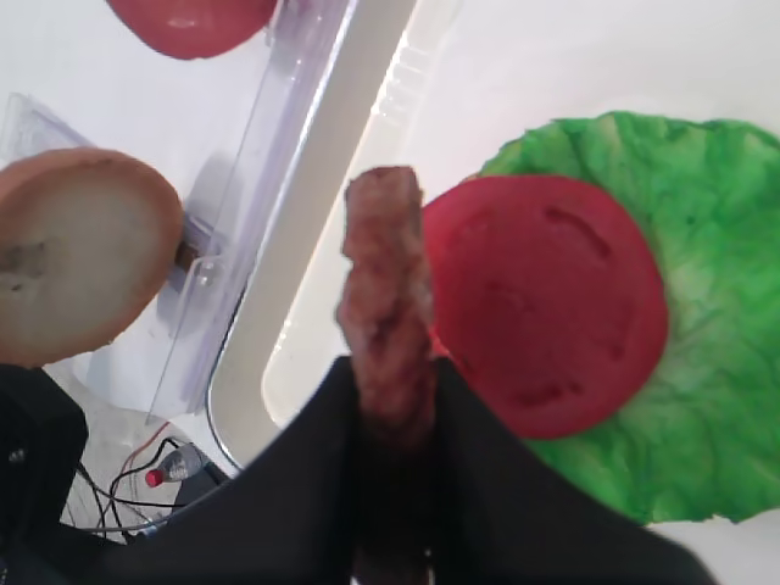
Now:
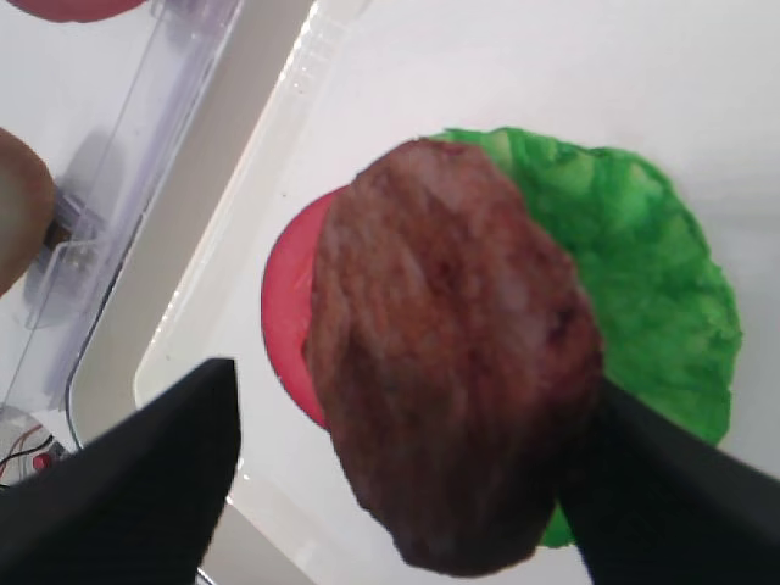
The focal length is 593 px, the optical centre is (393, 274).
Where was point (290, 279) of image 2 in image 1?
hidden
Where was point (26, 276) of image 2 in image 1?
[160, 293]
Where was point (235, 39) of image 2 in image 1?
[343, 59]
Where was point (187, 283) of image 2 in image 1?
[305, 288]
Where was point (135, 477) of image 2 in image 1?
on the gripper
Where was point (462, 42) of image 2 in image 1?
[557, 35]
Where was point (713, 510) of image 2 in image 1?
on the gripper
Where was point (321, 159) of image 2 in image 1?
[424, 161]
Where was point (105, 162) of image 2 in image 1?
[225, 184]
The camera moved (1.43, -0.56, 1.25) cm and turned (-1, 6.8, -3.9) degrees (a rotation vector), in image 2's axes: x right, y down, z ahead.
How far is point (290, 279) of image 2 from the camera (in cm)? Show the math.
In image 1: hidden, so can't triangulate
Depth ~ 17.2 cm
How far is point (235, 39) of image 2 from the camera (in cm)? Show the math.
In image 1: (343, 59)
Lens distortion: small
With the camera's turn undone = (343, 59) rotated by (1, -6.8, 3.9) degrees = (286, 38)
Shift in x = 286 - 235 = 51 px
Pixels from centre = 286 - 393 = -107 px
Depth = (focal length * move right - pixels from centre * move ahead) / shift = (593 * 1.43 - (-107) * 1.25) / 51 = (847.99 - (-133.75)) / 51 = 981.74 / 51 = 19.2 cm
